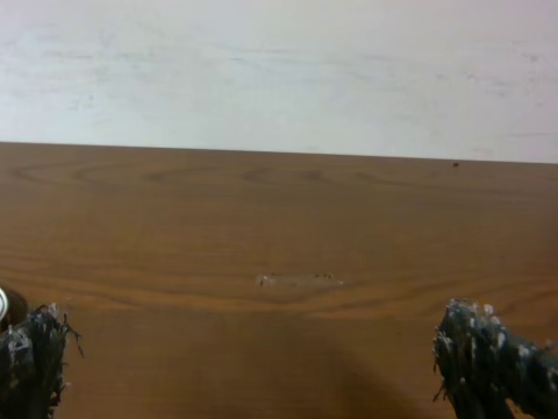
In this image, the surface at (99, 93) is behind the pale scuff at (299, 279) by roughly 187 mm.
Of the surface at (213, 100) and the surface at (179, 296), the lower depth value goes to the surface at (179, 296).
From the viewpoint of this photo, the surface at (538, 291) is 387 mm away.
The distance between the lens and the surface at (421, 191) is 549 mm.
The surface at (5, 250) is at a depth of 357 mm.
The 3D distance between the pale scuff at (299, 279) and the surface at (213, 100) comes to 335 mm.
